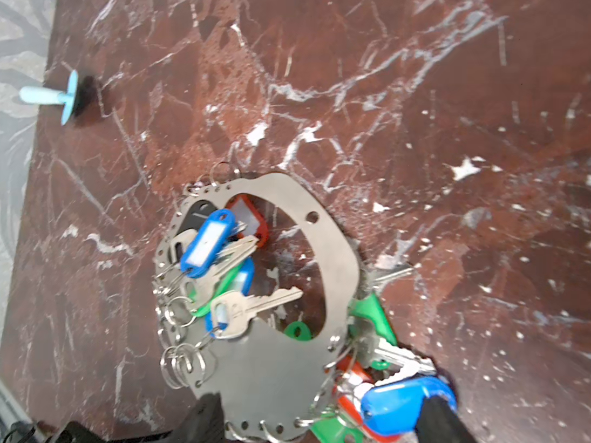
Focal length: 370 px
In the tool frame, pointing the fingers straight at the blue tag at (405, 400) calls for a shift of 46 millimetres right and 75 millimetres down.
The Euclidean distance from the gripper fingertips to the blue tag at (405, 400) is 105 millimetres.
